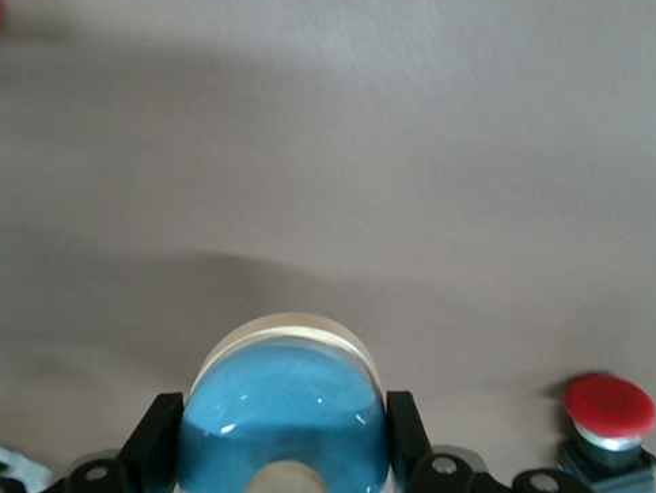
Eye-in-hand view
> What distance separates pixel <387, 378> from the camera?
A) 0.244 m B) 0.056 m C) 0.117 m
A
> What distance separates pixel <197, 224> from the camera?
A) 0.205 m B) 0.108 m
A
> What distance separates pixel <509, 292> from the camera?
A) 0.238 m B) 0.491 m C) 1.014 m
A
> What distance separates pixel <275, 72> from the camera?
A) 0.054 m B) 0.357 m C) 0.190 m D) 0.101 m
C
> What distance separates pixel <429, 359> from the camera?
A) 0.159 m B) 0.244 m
B
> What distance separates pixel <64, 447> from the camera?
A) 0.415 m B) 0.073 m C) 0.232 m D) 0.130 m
C
